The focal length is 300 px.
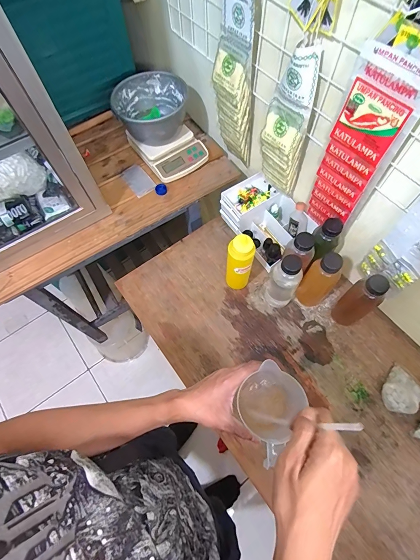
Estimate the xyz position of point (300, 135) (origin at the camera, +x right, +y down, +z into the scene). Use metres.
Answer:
(0.178, -0.285, 0.600)

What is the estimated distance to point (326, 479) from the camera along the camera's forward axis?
28.2cm

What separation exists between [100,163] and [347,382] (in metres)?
0.883

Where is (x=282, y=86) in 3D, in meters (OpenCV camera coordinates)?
(0.136, -0.364, 0.568)

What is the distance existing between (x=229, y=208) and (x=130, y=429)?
0.569 metres

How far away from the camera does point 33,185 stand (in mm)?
733

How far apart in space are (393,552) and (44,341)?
4.813 feet

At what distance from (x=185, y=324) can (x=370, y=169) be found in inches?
20.10

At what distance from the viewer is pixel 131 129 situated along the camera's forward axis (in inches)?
30.86

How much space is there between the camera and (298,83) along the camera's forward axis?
1.741ft

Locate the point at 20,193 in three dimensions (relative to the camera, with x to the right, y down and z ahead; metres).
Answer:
(-0.454, -0.208, 0.725)

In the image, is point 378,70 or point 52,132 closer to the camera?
point 378,70

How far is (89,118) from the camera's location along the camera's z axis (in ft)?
3.129

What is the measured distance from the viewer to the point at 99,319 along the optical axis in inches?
45.07

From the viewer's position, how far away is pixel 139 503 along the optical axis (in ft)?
1.147

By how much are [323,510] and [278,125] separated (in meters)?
0.624

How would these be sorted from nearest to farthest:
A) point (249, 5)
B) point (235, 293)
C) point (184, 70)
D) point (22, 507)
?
point (22, 507) → point (249, 5) → point (235, 293) → point (184, 70)

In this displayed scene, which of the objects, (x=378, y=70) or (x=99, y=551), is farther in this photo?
(x=378, y=70)

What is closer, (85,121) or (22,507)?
(22,507)

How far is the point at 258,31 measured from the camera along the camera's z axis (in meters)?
0.567

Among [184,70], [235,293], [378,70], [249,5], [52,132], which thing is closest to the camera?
[378,70]

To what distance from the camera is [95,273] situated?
1.266 meters

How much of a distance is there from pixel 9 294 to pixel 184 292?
1.366 ft
